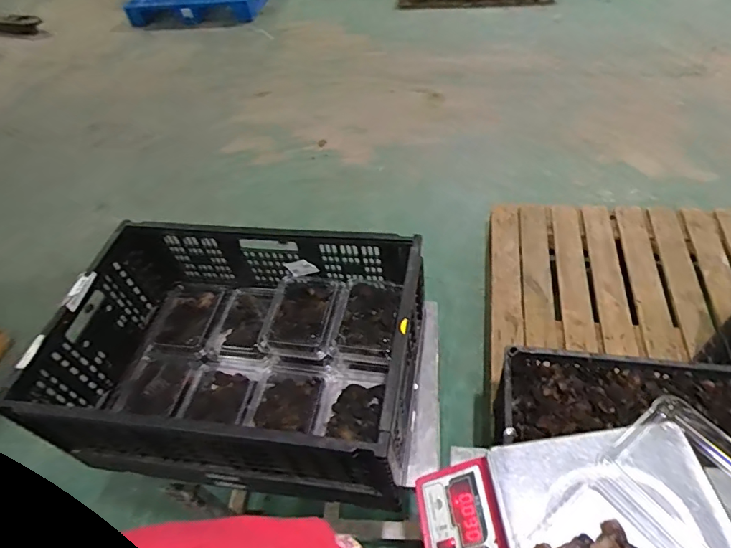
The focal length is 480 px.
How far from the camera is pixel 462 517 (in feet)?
1.739

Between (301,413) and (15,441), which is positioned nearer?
(301,413)

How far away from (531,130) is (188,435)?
1.937 meters

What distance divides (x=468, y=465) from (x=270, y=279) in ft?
1.961

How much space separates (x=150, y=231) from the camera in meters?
0.964

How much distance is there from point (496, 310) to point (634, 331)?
405mm

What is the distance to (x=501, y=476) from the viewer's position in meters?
0.509

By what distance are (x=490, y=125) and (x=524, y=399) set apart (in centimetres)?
151.3

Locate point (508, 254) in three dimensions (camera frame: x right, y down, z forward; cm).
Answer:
(49.6, -6.6, 162.3)

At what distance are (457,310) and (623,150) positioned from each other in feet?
4.225

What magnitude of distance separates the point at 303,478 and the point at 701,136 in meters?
2.440

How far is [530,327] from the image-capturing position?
1.434m

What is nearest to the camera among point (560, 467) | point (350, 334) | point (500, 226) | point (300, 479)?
point (560, 467)

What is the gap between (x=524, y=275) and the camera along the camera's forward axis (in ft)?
5.102

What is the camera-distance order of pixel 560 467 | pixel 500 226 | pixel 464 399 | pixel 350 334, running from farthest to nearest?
1. pixel 500 226
2. pixel 464 399
3. pixel 350 334
4. pixel 560 467

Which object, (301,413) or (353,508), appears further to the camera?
(353,508)

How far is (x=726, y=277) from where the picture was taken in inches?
56.79

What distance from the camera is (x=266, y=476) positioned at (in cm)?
79.2

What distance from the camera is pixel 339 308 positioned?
2.953ft

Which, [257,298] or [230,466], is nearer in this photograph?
[230,466]

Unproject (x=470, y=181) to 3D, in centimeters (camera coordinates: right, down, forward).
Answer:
(47.9, -42.0, 213.1)

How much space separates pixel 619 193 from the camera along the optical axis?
6.294 ft

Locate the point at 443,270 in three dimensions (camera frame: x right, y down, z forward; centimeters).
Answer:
(30.2, -1.2, 181.2)
